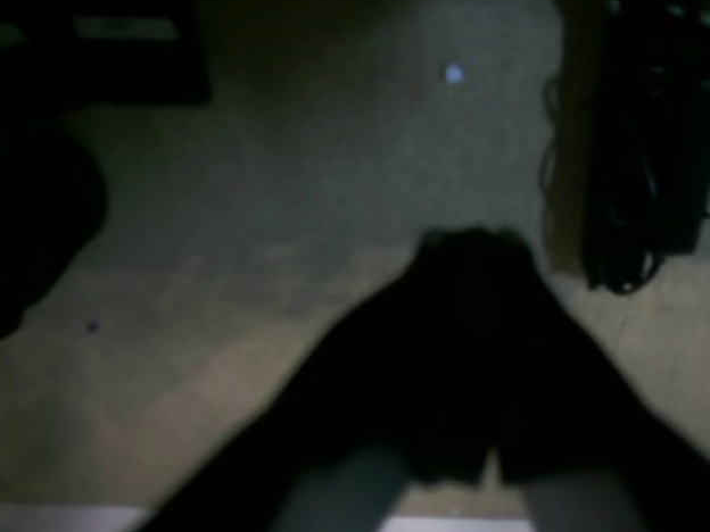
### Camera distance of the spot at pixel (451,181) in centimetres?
Close to 71.8cm.

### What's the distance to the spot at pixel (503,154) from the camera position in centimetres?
About 68.6cm.

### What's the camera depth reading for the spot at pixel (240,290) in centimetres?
Roughly 87.4cm.

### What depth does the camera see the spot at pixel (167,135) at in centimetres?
The camera is 76.2cm from the spot at pixel (167,135).

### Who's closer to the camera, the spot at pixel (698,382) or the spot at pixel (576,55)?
The spot at pixel (576,55) is nearer the lens.

